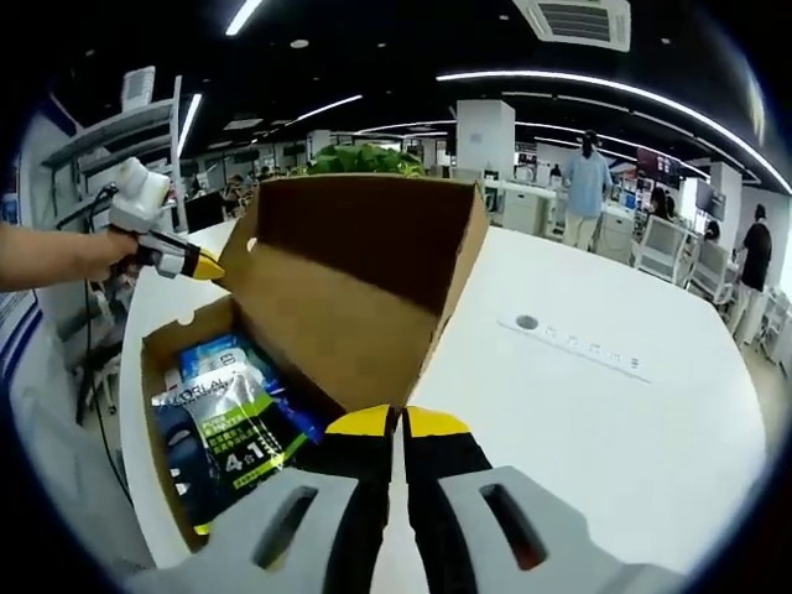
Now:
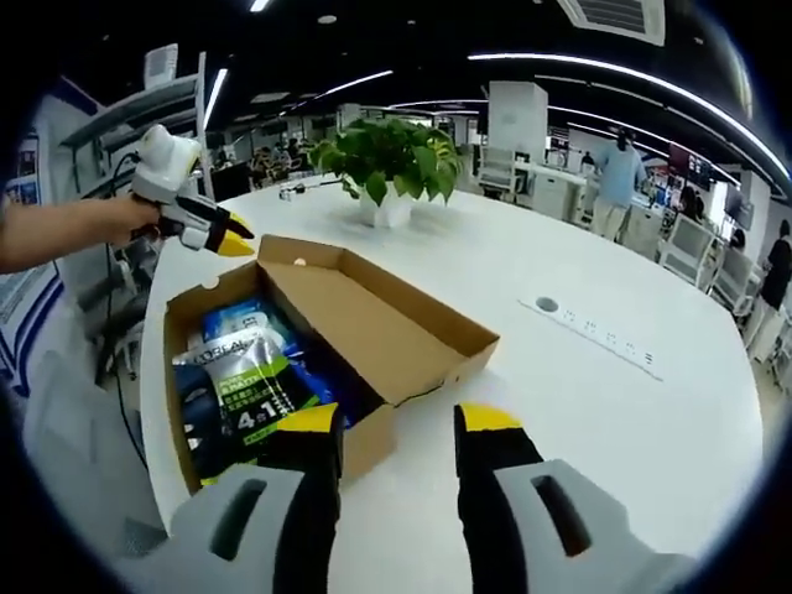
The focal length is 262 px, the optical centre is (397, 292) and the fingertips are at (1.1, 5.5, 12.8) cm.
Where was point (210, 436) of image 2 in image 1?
[198, 480]
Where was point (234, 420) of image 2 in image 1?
[221, 463]
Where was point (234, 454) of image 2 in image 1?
[226, 499]
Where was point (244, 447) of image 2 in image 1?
[234, 490]
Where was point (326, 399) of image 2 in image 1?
[312, 436]
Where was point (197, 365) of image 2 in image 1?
[177, 405]
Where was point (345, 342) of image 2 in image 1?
[327, 377]
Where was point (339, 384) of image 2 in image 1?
[323, 420]
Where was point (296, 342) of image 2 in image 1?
[276, 378]
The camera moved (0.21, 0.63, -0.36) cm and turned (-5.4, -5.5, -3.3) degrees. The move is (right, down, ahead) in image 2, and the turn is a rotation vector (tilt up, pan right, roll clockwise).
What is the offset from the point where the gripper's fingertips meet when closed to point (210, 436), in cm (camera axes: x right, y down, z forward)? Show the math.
Same point in image 1: (198, 480)
Lens distortion: too large to triangulate
Depth by eye ≈ 13.8 cm
Right of the camera ≈ -14.1 cm
Down from the camera ≈ 10.9 cm
Offset = (right, down, depth) - fingertips = (-14.1, 10.9, 13.8) - (1.1, 5.5, 12.8) = (-15.2, 5.4, 1.0) cm
Between the fingers? no
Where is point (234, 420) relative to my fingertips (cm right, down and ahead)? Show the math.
Same point in image 1: (221, 463)
Lens distortion: too large to triangulate
Depth by eye ≈ 15.7 cm
Right of the camera ≈ -12.7 cm
Down from the camera ≈ 10.0 cm
Offset = (right, down, depth) - fingertips = (-12.7, 10.0, 15.7) - (1.1, 5.5, 12.8) = (-13.8, 4.5, 2.9) cm
Between the fingers? no
